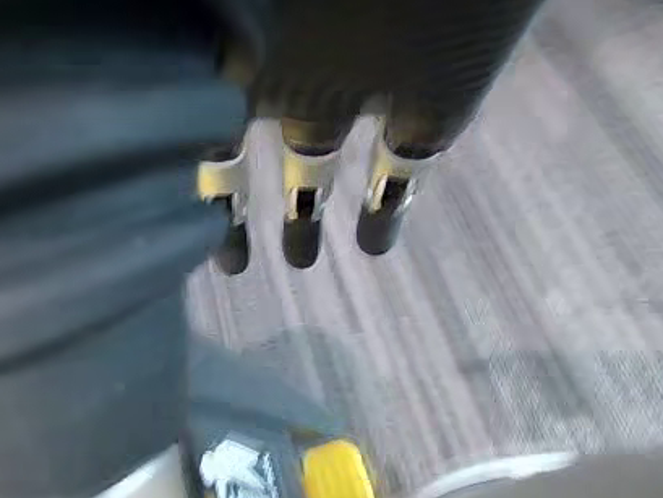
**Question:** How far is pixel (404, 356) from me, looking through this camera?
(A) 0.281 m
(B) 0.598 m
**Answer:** (B) 0.598 m

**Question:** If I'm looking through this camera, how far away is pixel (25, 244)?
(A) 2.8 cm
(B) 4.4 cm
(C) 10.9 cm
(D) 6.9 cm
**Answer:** (B) 4.4 cm

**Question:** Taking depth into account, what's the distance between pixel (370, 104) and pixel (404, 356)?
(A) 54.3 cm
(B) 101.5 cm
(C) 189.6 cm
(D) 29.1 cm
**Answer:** (A) 54.3 cm

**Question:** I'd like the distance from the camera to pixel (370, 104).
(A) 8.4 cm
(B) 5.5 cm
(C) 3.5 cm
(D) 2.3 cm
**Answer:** (A) 8.4 cm

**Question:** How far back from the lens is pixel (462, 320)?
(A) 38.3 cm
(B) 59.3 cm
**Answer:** (B) 59.3 cm

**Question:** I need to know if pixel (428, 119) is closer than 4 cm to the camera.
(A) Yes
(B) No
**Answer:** (B) No

